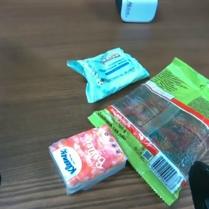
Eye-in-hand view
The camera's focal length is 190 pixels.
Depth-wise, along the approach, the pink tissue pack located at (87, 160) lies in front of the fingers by 0.084 m.
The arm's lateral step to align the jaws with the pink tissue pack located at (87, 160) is 0.010 m to the left.
